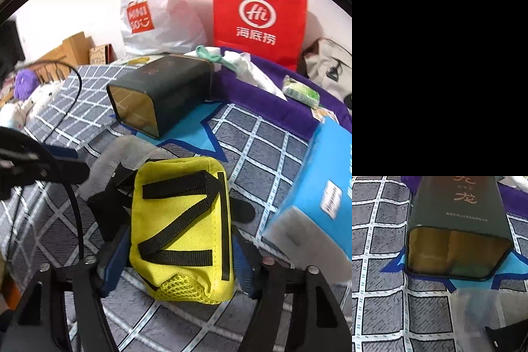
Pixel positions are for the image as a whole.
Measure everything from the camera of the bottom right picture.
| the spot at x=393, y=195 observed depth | 22.8 cm |
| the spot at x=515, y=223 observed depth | 24.3 cm |
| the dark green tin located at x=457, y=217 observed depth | 13.6 cm |
